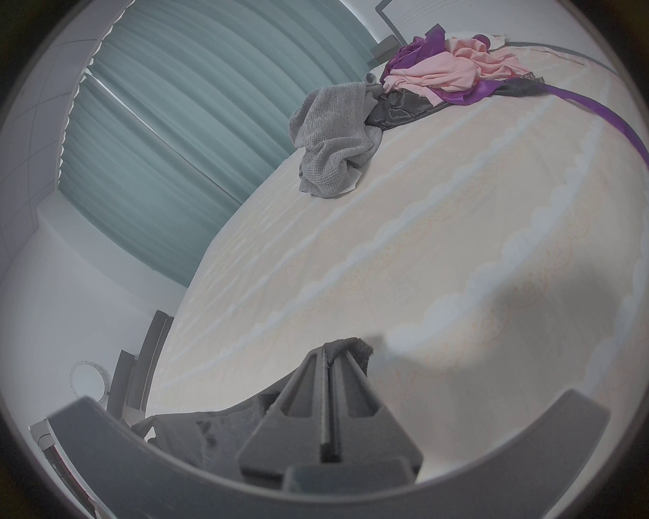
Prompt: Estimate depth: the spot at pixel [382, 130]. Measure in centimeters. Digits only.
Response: 27.1

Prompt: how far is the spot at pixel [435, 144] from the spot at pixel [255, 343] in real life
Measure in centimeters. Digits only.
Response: 30.1

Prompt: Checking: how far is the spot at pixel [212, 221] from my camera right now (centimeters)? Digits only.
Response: 153.6

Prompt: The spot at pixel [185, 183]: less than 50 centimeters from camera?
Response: No

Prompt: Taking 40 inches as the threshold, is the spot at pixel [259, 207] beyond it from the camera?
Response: No

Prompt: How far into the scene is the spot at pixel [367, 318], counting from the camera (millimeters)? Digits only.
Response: 110

